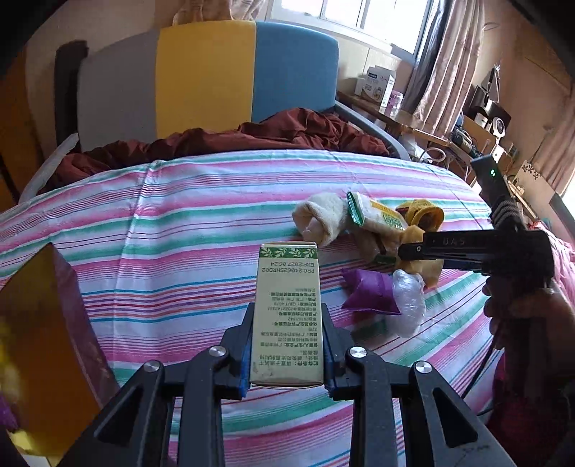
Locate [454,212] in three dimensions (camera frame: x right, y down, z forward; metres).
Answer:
(0.377, -0.086, 0.382)

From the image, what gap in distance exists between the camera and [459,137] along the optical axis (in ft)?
3.63

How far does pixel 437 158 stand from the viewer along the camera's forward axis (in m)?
0.93

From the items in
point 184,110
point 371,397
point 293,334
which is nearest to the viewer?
point 371,397

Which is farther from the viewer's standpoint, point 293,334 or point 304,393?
point 304,393

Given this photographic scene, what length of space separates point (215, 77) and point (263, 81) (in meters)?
0.18

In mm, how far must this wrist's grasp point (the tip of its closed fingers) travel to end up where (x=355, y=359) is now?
64

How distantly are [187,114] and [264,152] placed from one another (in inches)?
21.57

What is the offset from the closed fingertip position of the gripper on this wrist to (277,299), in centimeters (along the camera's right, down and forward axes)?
(-0.4, -1.3, -3.1)

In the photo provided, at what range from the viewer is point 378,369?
65 mm

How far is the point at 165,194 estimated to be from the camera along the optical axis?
0.891ft

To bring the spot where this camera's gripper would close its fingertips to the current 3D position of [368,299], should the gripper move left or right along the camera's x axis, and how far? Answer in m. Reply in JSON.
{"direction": "right", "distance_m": 0.075}

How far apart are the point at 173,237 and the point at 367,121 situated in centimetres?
82.8

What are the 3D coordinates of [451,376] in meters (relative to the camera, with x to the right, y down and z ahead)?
(0.182, 0.138, 0.160)

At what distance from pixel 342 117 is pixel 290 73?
0.30m

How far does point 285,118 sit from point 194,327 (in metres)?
0.53

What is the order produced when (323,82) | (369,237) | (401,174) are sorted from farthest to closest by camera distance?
(323,82) > (401,174) > (369,237)

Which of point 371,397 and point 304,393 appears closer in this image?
point 371,397

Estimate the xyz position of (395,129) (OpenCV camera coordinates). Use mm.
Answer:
(471, -519, 755)

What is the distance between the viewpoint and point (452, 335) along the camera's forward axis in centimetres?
19.4

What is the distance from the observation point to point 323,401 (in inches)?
5.67

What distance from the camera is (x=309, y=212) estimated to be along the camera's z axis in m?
0.23

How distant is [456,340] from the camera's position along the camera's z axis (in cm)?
19.0

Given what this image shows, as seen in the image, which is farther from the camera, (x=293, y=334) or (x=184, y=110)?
(x=184, y=110)

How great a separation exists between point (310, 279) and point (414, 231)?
0.18 metres

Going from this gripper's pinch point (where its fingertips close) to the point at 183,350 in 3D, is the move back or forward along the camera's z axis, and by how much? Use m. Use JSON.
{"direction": "forward", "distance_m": 0.023}

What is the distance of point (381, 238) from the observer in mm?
246
